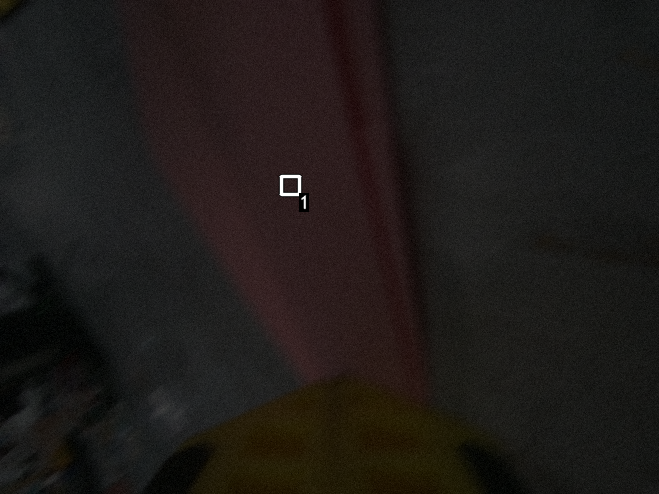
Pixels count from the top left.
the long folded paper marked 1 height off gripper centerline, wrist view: Up 0.05 meters
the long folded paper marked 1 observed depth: 0.08 meters
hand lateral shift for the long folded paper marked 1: Left 0.01 meters
